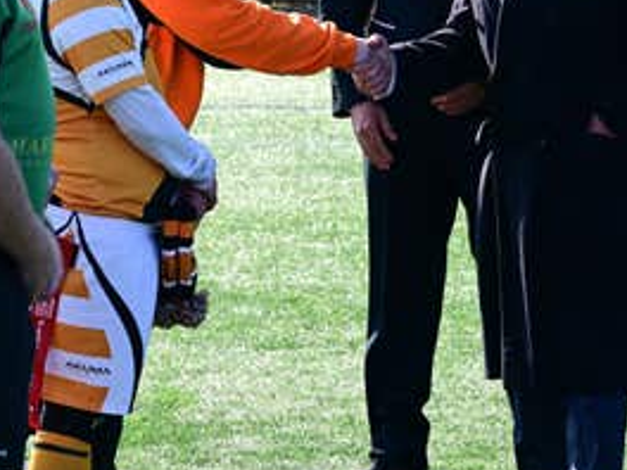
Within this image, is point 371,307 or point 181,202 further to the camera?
point 371,307

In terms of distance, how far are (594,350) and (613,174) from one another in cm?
40

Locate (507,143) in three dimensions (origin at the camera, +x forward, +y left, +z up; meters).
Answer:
(5.61, -0.45, 0.21)

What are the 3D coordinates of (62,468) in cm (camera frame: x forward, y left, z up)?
(505, 53, -50)

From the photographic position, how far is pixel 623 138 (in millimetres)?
5436

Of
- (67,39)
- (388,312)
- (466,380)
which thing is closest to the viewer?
(67,39)

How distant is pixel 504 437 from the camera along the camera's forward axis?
6834 millimetres

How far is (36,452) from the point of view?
5.08 m

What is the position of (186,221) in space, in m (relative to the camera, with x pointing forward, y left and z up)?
(5.20, 0.28, 0.03)

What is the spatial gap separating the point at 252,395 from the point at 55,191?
7.56ft

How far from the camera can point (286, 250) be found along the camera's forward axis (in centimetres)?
989

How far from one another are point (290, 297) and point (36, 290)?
500 centimetres

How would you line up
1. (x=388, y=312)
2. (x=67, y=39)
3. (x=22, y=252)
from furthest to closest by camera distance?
(x=388, y=312) → (x=67, y=39) → (x=22, y=252)

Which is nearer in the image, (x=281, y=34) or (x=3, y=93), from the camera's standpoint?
(x=3, y=93)

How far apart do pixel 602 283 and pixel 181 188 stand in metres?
1.02

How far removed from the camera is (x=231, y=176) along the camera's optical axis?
474 inches

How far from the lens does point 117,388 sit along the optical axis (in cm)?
511

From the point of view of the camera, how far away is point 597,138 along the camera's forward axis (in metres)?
5.44

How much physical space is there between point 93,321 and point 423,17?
1539 mm

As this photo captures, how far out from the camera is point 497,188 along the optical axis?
569 centimetres

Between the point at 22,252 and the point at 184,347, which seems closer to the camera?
the point at 22,252

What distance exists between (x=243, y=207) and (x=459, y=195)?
472cm

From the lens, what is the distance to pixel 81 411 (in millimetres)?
5078
